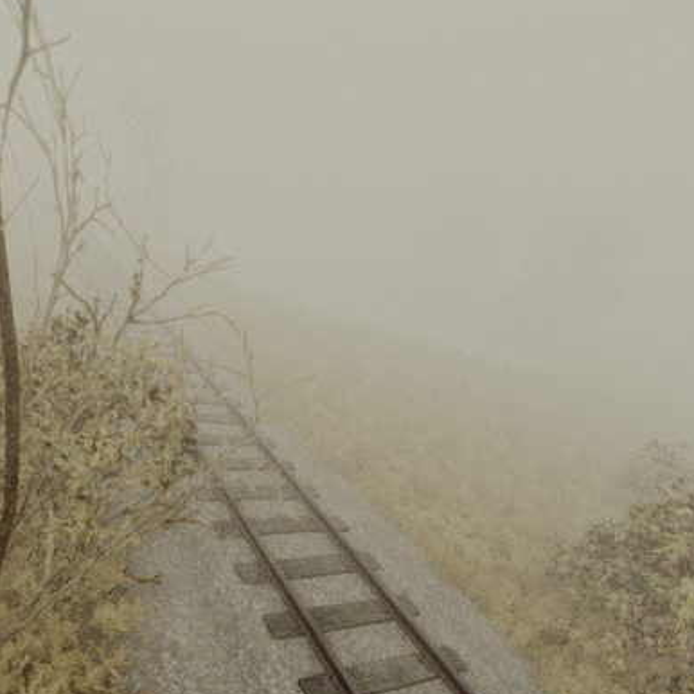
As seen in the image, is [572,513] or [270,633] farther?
[572,513]

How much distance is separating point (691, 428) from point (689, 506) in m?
26.8

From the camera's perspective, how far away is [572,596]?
1070 cm

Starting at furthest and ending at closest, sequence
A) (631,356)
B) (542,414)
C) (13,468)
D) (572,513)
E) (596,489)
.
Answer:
(631,356)
(542,414)
(596,489)
(572,513)
(13,468)

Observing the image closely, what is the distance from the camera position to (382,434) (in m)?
15.4

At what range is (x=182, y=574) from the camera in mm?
7867

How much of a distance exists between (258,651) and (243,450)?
536 centimetres

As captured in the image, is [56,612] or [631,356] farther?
[631,356]

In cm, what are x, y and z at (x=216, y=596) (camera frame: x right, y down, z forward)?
(-179, 341, 758)

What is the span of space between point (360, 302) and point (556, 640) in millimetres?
34067

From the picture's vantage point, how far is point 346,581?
872 centimetres

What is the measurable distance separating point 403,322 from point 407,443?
23.5 m

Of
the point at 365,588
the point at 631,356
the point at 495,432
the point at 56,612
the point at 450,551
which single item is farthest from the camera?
the point at 631,356

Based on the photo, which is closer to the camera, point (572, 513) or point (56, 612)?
point (56, 612)

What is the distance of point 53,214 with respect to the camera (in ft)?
106

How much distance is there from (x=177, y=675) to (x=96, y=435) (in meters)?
2.97

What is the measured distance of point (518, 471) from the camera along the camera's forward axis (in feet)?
55.4

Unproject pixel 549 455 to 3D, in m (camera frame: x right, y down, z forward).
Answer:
(6.34, 3.50, 18.48)

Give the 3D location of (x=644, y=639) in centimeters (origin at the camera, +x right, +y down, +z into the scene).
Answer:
(503, 500, 988)

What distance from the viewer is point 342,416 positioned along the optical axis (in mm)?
17172

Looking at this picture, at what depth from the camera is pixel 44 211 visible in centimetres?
3234
